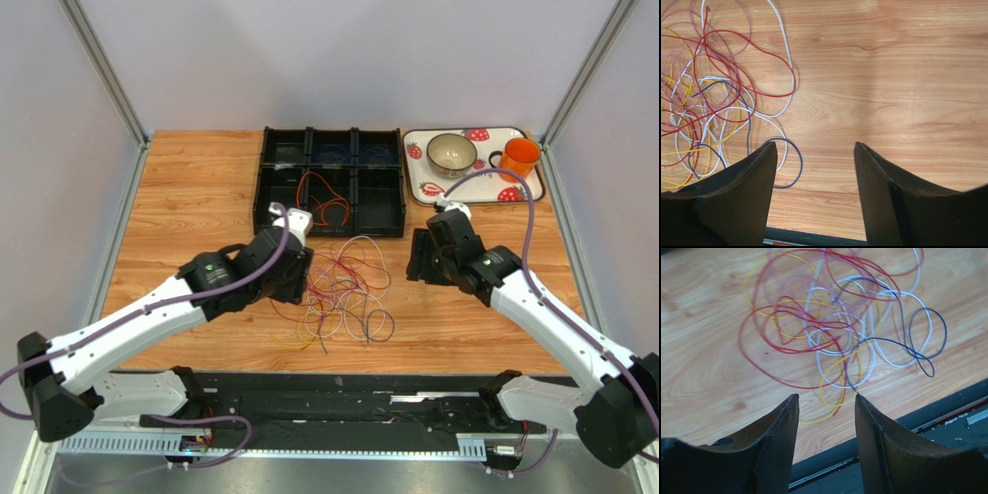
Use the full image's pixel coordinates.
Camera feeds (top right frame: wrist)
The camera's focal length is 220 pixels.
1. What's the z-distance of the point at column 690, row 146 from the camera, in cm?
Around 31.6 cm
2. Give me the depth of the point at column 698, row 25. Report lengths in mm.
Around 275 mm
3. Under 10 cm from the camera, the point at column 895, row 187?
Yes
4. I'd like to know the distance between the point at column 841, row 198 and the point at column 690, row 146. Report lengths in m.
Around 0.232 m
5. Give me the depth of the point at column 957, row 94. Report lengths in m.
Around 0.241 m
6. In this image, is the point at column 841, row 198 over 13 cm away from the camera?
Yes
